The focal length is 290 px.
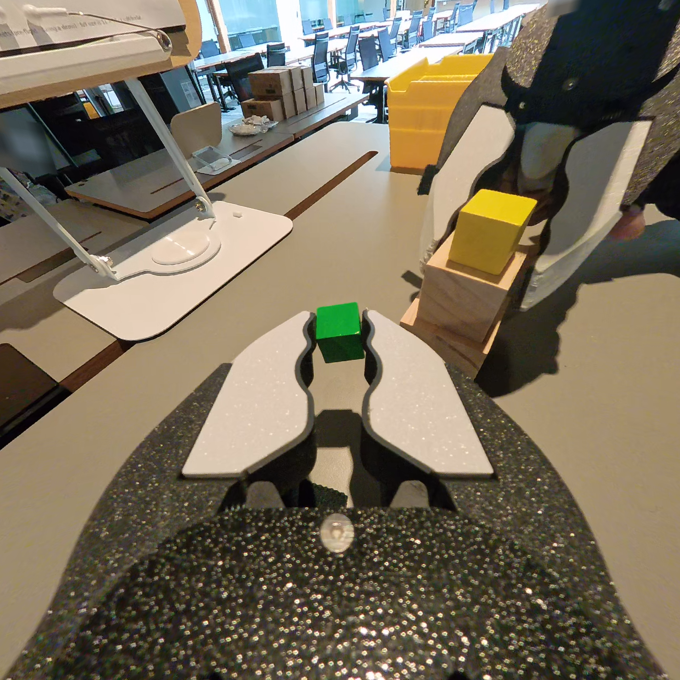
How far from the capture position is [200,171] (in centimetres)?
163.1

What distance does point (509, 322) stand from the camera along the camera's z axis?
228mm

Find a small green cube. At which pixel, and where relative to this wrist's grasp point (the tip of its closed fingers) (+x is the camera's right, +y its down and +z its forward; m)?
(338, 331), offset (0.000, 0.006, -0.017)

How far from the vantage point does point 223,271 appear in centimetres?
29.4

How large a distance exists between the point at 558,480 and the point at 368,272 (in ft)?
0.788

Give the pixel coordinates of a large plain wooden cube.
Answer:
(441,344)

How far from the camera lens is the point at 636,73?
126 millimetres

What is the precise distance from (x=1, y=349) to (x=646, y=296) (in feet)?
1.797

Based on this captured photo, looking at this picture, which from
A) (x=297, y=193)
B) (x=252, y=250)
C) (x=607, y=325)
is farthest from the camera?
(x=297, y=193)

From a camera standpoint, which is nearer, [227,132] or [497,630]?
[497,630]

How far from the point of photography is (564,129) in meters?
0.152

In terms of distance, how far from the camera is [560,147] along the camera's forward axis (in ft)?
0.523

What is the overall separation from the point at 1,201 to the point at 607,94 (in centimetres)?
410.8

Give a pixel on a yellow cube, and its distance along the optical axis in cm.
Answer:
(485,232), 12.3 cm

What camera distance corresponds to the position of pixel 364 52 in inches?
144.76

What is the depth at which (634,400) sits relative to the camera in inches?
7.07

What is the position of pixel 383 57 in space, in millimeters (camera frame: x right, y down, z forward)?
(669, -4320, 4364)

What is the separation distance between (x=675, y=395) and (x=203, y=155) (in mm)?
2122

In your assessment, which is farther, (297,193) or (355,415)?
(297,193)

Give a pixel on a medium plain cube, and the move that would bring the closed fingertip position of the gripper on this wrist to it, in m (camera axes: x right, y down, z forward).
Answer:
(465,300), offset (0.063, -0.010, -0.001)

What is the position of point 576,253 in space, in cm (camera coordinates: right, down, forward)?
(11.1, -4.1, 13.4)
